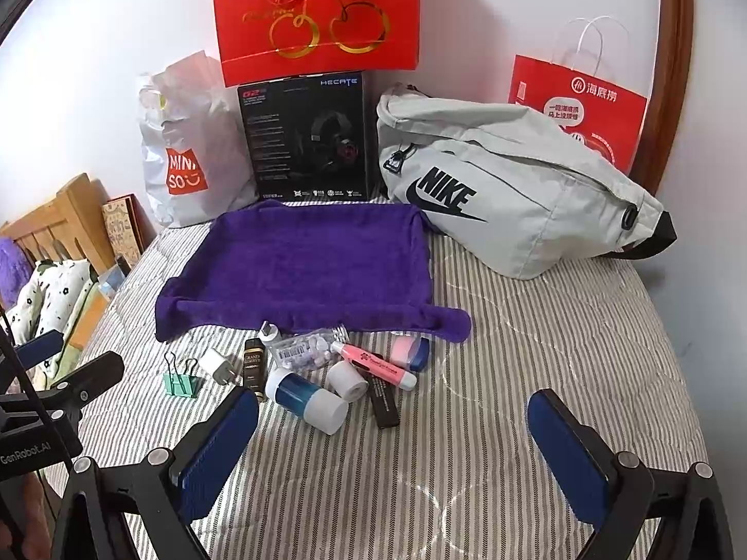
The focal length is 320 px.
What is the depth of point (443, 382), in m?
0.31
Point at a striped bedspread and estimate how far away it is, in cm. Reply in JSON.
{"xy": [442, 514], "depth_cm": 22.1}
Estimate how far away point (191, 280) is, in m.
0.38
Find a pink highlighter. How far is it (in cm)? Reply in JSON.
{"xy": [379, 367], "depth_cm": 29.8}
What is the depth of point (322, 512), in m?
0.22
